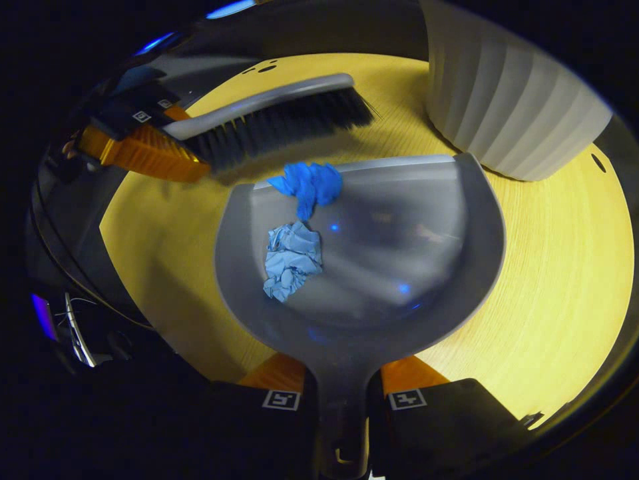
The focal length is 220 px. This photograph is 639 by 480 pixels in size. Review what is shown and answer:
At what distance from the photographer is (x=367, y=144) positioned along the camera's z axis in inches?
7.25

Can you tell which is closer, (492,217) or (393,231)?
(492,217)

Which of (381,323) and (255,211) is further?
(255,211)

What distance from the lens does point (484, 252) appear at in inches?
3.97

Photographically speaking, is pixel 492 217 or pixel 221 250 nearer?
pixel 492 217

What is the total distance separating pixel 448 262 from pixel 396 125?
0.546ft

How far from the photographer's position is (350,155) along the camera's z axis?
0.186 m

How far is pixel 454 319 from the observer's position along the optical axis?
93 millimetres

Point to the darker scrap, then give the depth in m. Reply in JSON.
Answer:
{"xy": [309, 183], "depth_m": 0.163}

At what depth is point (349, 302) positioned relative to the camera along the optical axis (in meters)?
0.140

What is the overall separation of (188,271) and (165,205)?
5.14 inches

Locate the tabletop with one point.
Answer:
[564,280]

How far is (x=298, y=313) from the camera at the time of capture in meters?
0.147

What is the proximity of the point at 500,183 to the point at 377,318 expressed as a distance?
0.176 metres

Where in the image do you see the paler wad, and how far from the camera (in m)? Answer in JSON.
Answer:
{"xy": [291, 260], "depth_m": 0.155}

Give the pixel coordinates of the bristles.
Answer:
[284, 127]

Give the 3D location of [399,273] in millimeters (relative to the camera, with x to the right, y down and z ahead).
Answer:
(54, 26, 135)

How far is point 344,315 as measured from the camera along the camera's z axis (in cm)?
13.8

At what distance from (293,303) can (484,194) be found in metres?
0.163

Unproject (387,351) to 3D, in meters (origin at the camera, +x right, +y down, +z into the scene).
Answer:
(0.037, 0.072, 0.100)

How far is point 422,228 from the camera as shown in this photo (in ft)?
0.446
